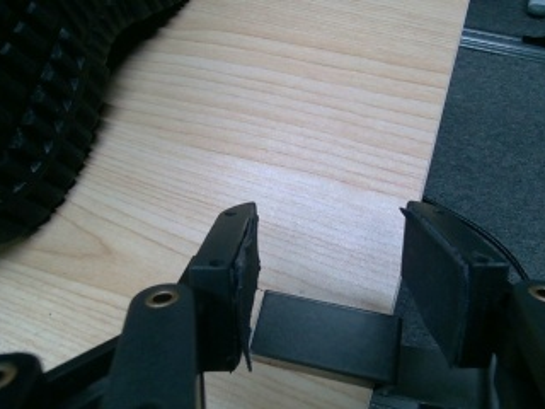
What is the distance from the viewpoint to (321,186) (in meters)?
0.15

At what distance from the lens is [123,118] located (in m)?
0.17

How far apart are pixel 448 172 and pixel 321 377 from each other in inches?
36.29

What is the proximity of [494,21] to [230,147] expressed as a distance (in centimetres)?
139.8

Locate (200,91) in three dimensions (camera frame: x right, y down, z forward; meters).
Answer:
(-0.034, -0.054, 0.179)

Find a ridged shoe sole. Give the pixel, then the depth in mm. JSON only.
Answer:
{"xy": [9, 111], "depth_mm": 132}

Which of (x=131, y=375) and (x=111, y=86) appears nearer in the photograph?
(x=131, y=375)

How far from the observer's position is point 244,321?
78mm

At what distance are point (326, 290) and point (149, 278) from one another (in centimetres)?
6.2

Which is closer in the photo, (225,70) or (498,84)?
(225,70)

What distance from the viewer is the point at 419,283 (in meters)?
0.09

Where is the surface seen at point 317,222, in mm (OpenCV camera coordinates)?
(17, 7, 138)

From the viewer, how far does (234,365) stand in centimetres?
7.4

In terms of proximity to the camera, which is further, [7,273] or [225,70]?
[225,70]

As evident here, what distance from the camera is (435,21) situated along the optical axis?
7.44 inches

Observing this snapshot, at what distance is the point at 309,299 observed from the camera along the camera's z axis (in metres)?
0.12

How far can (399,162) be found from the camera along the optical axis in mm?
147

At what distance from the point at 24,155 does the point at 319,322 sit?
11.7cm
